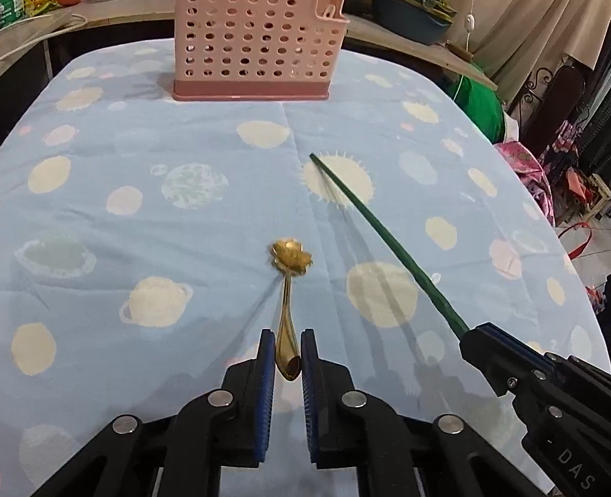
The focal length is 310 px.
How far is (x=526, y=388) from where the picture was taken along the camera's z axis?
100mm

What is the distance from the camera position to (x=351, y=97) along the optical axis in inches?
14.52

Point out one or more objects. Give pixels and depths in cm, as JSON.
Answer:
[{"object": "gold spoon", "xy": [287, 293], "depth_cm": 19.2}, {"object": "table", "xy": [82, 179], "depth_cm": 20.4}, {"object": "chopstick", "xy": [404, 255], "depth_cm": 22.0}, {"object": "basket", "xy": [256, 37], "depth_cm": 25.9}]

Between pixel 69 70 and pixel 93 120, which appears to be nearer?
pixel 93 120

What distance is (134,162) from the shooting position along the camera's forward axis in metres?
0.23

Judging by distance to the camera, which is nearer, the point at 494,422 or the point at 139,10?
the point at 494,422

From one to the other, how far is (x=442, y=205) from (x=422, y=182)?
3.1cm

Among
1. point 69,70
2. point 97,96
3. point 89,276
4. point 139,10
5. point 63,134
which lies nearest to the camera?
point 89,276

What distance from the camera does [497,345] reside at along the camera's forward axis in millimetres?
128

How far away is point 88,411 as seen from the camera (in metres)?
0.12

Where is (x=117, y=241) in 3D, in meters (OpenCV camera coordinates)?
(-0.125, -0.005, 0.183)

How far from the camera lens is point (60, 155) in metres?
0.21

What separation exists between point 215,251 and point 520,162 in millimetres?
1168

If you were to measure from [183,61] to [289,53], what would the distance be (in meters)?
0.11

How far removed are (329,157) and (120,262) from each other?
19.7 cm

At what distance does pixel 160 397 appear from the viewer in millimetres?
138

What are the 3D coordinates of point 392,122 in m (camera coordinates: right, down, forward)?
(0.108, -0.154, 0.352)

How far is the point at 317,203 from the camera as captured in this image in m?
0.24
